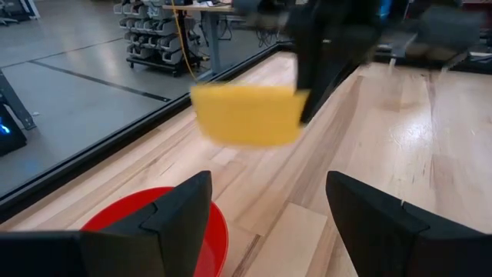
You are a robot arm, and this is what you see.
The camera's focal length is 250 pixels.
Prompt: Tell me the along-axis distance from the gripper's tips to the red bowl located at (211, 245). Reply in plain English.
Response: Close to 77 mm.

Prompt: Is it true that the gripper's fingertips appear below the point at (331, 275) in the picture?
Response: No.

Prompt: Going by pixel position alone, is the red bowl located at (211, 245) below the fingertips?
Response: Yes.

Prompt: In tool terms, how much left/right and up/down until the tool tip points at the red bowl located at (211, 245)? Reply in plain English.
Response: Just 43 mm to the left and 105 mm down.

